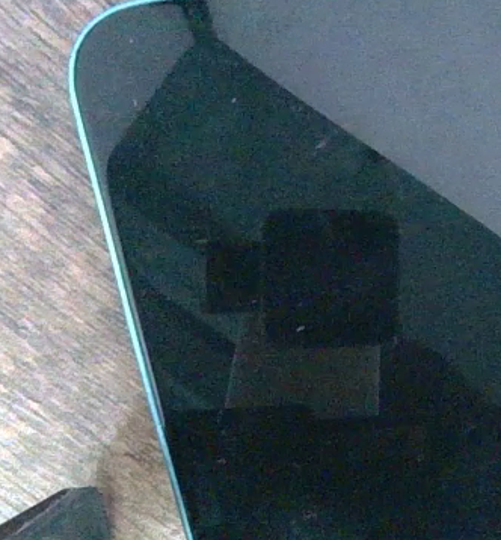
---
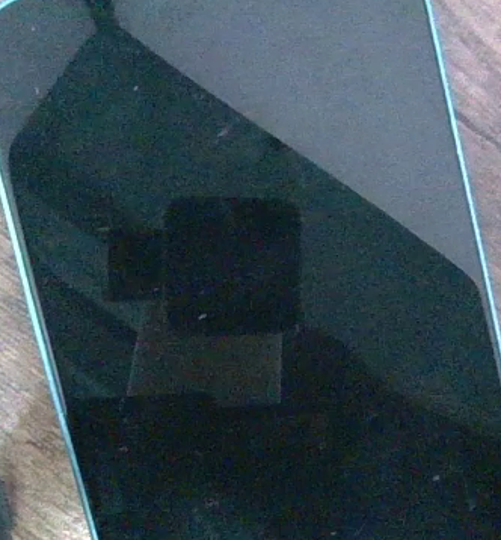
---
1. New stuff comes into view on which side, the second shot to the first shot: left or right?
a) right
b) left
b
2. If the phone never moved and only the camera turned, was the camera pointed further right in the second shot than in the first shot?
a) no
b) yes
b
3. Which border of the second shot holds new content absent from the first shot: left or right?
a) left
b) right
b
